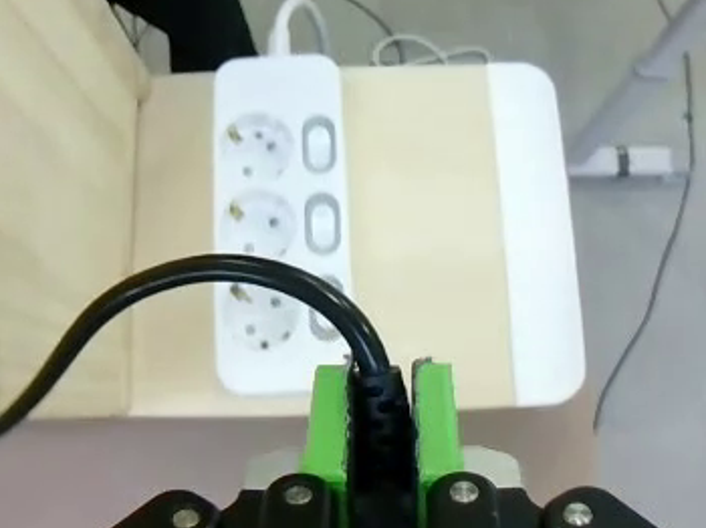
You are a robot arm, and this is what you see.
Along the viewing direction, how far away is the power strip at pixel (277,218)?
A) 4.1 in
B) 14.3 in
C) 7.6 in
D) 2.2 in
B

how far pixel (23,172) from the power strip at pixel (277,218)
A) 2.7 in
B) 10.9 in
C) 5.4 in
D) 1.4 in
C

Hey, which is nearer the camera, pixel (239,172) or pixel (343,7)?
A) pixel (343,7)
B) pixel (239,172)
B

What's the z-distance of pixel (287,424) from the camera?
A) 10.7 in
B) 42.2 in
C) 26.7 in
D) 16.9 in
D

